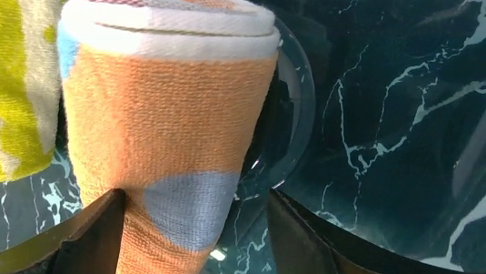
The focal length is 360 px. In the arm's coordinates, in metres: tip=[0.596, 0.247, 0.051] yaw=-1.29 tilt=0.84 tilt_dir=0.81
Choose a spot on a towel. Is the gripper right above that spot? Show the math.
Towel: pixel (168, 74)
Spot straight below the gripper: (194, 196)
Offset right in the picture ≈ 0.008 m (measured in the arm's xy plane; from this camera angle, the point appears left of the landing spot)
Offset up in the picture ≈ 0.049 m
Picture right, in the arm's axes = (cos(yaw), sin(yaw)) = (cos(-1.29), sin(-1.29)) = (0.277, -0.961)
Picture up, in the arm's axes = (-sin(yaw), cos(yaw)) = (0.961, 0.277)
Move = offset right × picture right + offset up × picture up = 0.008 × (0.277, -0.961) + 0.049 × (0.961, 0.277) = (0.049, 0.006) m
Target = tip + move = (0.596, 0.247) + (0.049, 0.006) = (0.645, 0.253) m
Distance to move = √(0.049² + 0.006²) = 0.049 m
Lined up (within 0.02 m)? 0.049 ≥ 0.02, so no
